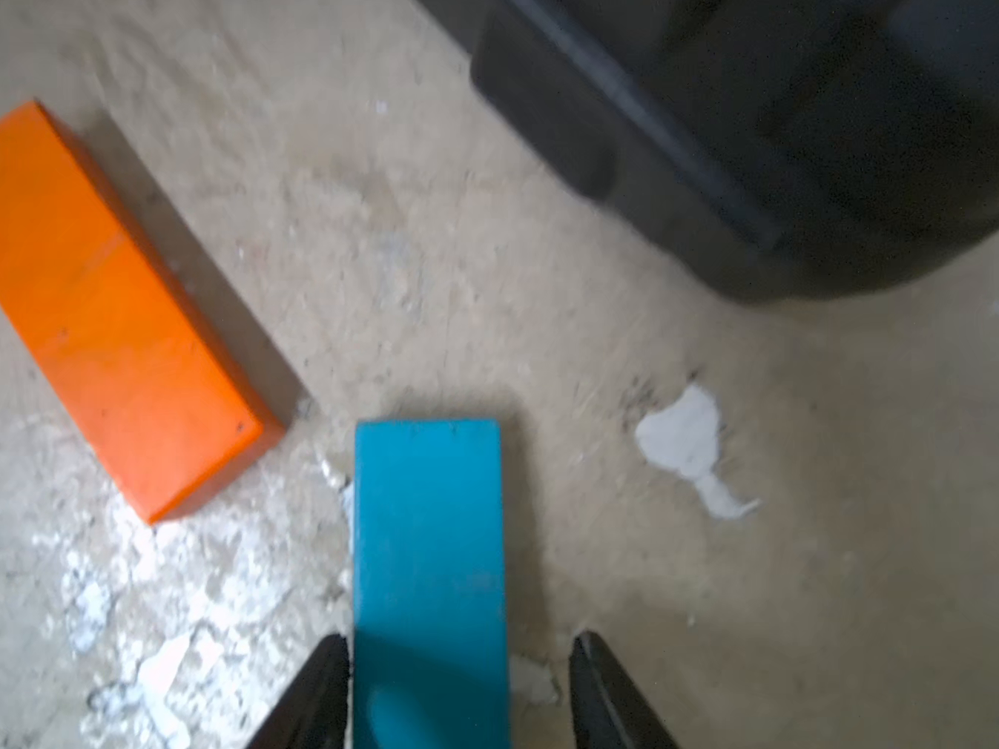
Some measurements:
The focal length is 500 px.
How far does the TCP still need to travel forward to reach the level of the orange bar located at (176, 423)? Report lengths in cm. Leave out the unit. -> 2.2
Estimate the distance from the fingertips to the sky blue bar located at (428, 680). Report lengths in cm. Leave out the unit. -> 0.6
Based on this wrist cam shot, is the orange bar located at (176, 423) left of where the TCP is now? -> Yep.
